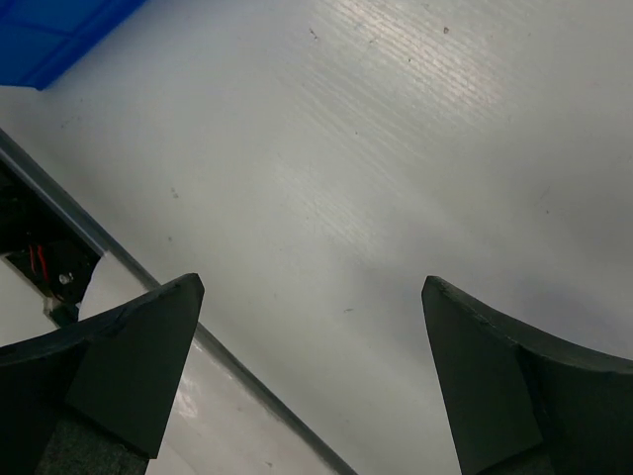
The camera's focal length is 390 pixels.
Input: Which of these two is further from the camera: point <192, 214>, point <119, 433>?
Output: Between point <192, 214> and point <119, 433>, the more distant from the lens is point <192, 214>.
Input: How much distance lies between point <311, 24> and point <156, 278>, point to point?
Output: Taking depth into account, point <311, 24> and point <156, 278> are 24.2 centimetres apart.
Input: Depth to point <139, 352>, please.
Output: The z-distance from the camera to point <139, 352> is 10.2 centimetres.
Input: I want to know how far point <44, 288> is from the camera.
Output: In camera coordinates, point <44, 288> has a depth of 41.6 centimetres.
Input: Could you check which is nearer to the camera, point <156, 278> or point <311, 24>?
Output: Of point <156, 278> and point <311, 24>, the shallower in depth is point <311, 24>.
Input: depth of point <404, 298>
Output: Point <404, 298> lies at roughly 24.9 centimetres from the camera.
Input: What distance separates point <139, 352> from point <192, 214>?
Output: A string stretched from point <139, 352> to point <192, 214> would measure 21.5 centimetres.
